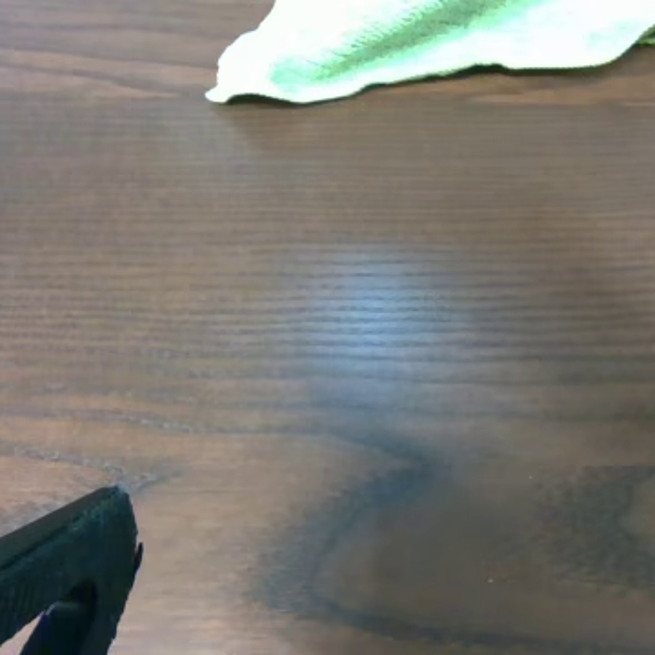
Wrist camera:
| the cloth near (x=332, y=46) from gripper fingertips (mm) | 245 |
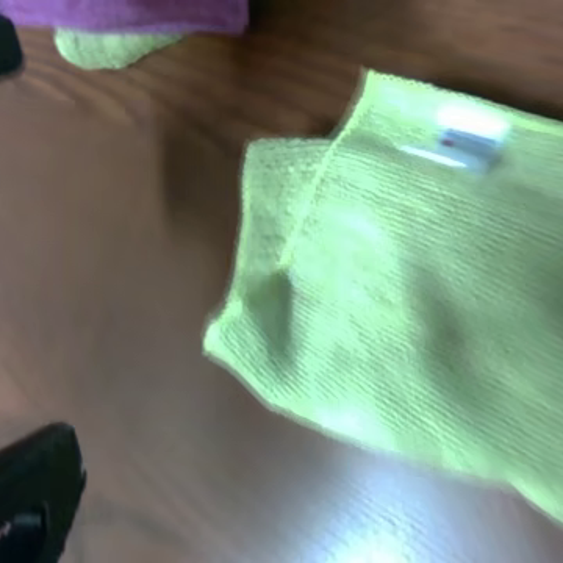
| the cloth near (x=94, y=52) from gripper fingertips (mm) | 301 |
